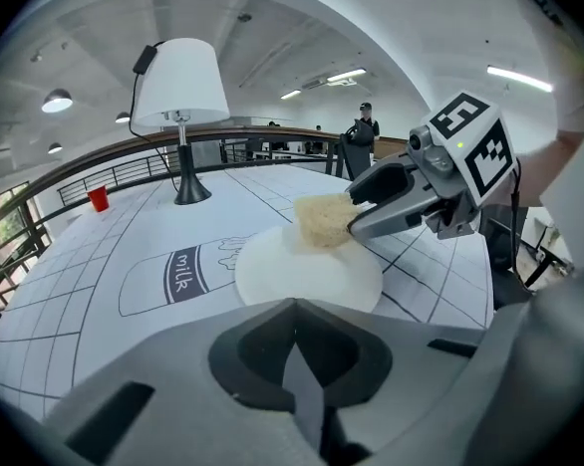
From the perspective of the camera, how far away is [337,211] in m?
0.174

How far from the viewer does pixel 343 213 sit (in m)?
0.174

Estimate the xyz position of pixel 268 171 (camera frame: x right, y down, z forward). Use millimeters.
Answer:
(-111, -288, 673)

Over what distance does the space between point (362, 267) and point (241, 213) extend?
0.226 m

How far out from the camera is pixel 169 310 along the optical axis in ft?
0.359

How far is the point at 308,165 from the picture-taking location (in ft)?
6.640

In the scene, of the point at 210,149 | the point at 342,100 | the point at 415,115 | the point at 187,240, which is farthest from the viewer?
the point at 210,149

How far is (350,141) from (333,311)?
3.693 feet

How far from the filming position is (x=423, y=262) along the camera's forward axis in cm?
17.1

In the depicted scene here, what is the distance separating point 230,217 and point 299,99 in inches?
298.34

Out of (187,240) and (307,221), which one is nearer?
(307,221)

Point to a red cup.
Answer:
(98, 197)

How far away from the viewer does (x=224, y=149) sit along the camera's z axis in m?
5.316

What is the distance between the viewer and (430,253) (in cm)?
18.7

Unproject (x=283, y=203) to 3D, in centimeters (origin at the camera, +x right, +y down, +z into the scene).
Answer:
(-1.9, -6.5, 32.6)

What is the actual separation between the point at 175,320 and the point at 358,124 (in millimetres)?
1221

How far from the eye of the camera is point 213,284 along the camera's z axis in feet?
0.463

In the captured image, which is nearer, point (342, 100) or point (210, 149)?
point (342, 100)
